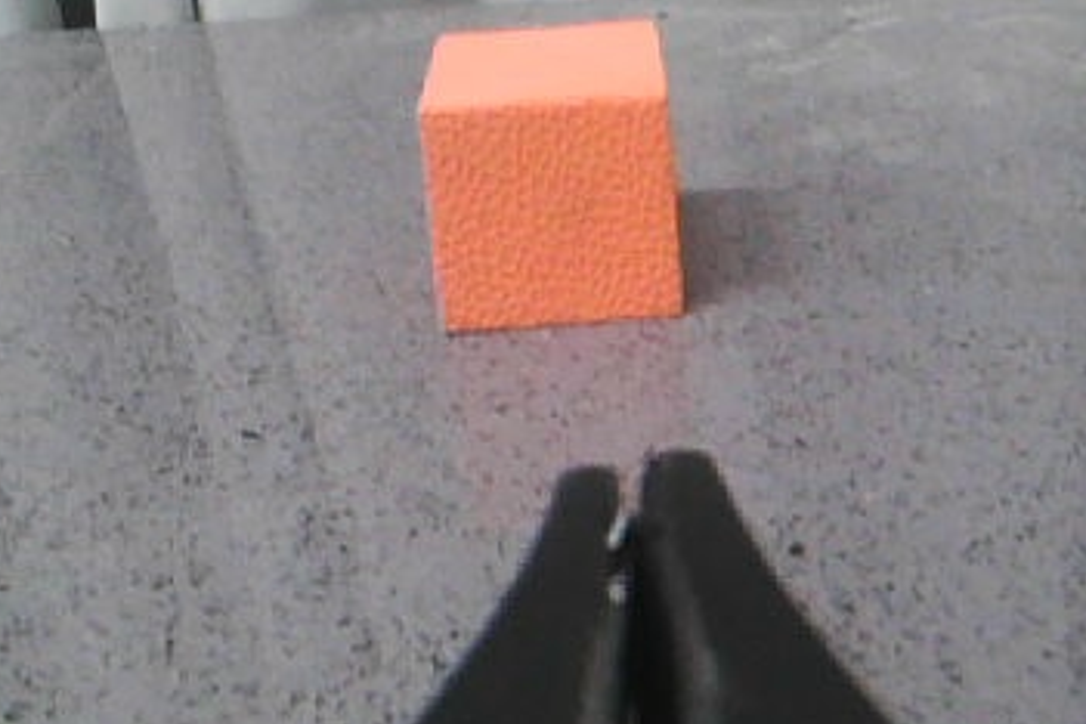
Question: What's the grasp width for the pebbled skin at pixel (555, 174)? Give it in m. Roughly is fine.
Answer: About 0.06 m across.

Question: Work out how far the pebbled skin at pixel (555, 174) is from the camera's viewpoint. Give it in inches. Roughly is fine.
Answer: Around 14 in.

